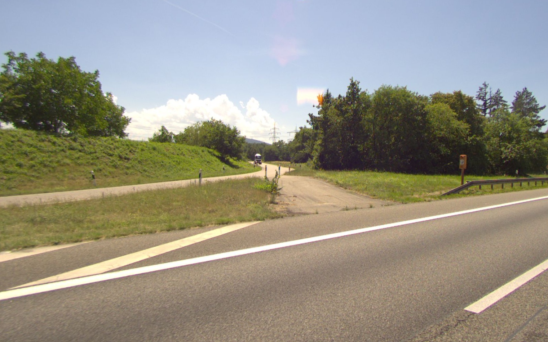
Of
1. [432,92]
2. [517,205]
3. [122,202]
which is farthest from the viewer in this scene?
[432,92]

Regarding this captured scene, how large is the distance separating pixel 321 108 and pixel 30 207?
33.9 m

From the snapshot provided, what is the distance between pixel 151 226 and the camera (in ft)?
28.7

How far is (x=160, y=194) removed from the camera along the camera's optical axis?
46.1ft

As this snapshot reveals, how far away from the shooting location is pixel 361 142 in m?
42.7

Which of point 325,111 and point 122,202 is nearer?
point 122,202

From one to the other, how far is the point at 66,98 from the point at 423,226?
30.4 m

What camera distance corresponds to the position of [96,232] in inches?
304

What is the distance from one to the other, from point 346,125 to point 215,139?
75.7 ft

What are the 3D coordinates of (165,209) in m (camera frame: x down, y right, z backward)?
(1.23, -3.61, -12.02)

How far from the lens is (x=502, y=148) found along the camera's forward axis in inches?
1769

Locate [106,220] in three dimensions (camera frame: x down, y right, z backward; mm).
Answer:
(1340, -4648, -10103)

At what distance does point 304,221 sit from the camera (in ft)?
31.7

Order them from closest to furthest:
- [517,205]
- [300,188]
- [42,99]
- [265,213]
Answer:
[265,213] → [517,205] → [300,188] → [42,99]

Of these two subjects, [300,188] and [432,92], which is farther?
[432,92]

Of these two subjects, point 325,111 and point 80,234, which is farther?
point 325,111

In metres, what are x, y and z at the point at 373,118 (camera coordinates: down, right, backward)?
(-5.65, 11.28, -40.09)

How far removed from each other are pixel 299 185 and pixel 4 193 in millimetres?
14871

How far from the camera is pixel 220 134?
5699 cm

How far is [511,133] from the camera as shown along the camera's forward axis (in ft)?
142

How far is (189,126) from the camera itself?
236ft

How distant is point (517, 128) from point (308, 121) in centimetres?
3795

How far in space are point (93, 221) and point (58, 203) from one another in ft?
8.26
